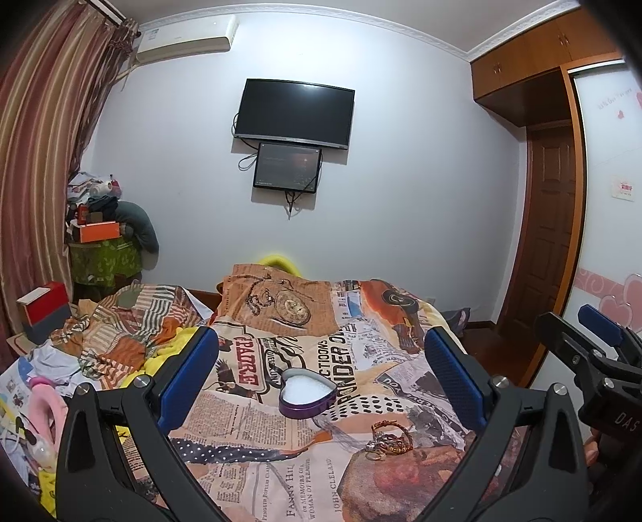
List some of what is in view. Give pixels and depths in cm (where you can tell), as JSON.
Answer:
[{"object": "printed bedspread", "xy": [249, 406], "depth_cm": 32.9}, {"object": "wooden door", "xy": [550, 225]}, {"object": "purple heart-shaped tin", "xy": [307, 398], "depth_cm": 36.0}, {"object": "TV", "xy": [295, 113], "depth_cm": 135.6}, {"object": "crumpled striped blanket", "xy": [120, 325], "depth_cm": 68.3}]

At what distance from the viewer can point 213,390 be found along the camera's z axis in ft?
1.121

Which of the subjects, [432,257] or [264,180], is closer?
[264,180]

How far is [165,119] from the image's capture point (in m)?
1.298

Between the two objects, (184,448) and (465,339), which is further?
(465,339)

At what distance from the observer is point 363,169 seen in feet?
5.096

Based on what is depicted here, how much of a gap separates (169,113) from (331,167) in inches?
49.75

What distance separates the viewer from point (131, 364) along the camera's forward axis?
0.493 meters

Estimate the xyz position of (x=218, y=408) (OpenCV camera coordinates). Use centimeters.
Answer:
(-16.2, 23.4, 31.0)

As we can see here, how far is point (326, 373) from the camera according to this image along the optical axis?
45.5 centimetres

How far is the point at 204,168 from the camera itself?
4.696 ft

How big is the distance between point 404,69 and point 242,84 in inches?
47.33

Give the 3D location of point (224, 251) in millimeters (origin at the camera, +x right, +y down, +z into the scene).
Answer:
(-652, -46, 1577)

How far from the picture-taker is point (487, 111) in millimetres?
1520

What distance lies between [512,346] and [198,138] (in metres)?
2.982

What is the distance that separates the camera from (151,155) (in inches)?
52.89

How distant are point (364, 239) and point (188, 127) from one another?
146.8 centimetres

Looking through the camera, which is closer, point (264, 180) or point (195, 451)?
point (195, 451)
